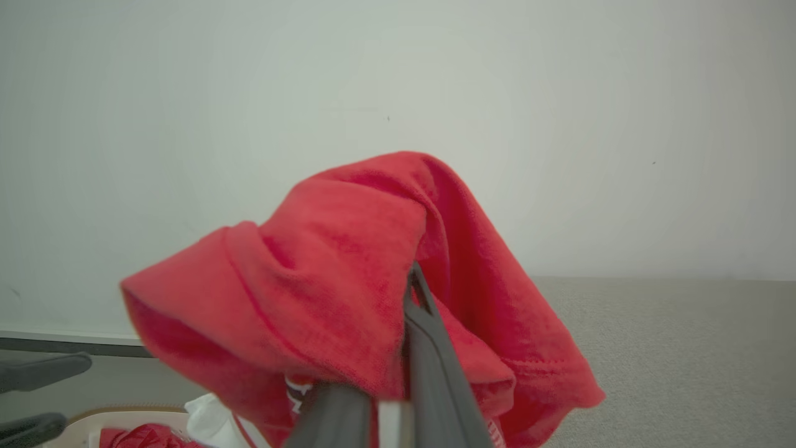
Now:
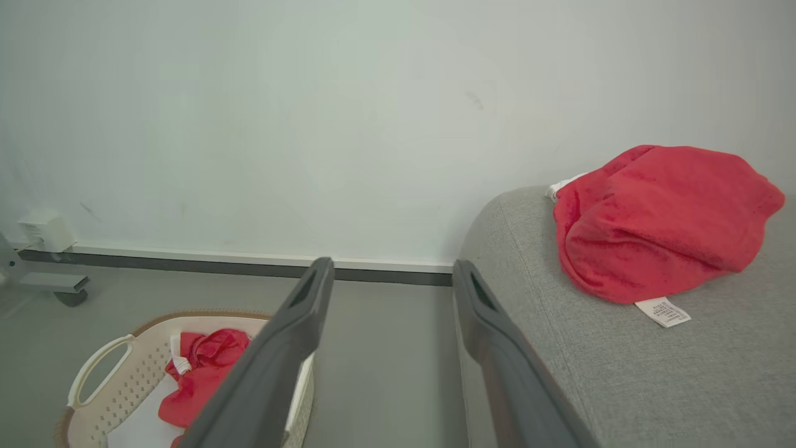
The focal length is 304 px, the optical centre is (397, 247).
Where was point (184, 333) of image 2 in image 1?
[105, 430]
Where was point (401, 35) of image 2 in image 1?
[326, 155]
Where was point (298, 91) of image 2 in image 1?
[237, 195]
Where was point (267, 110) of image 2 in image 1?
[207, 209]
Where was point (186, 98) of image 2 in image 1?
[131, 197]
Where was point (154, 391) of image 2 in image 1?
out of view
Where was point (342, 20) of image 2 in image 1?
[276, 143]
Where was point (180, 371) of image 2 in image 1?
out of view
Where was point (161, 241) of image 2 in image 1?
[93, 326]
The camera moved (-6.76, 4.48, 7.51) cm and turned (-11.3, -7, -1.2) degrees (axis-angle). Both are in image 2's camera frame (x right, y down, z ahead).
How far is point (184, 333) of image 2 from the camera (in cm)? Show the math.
In image 1: (105, 430)
Lens distortion: too large to triangulate
Depth ≈ 49.6 cm
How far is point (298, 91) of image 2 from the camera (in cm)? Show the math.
In image 1: (237, 195)
Lens distortion: small
Without the rotation = (237, 195) rotated by (11.3, 7, 1.2) degrees = (276, 132)
Shift in y = 132 - 91 = 41 px
Pixels from centre = 132 - 247 = -115 px
Depth = (focal length · move down - pixels from centre · move ahead) / shift = (304 · 4.48 - (-115) · 7.51) / 41 = (1361.92 - (-863.65)) / 41 = 2225.57 / 41 = 54.3 cm
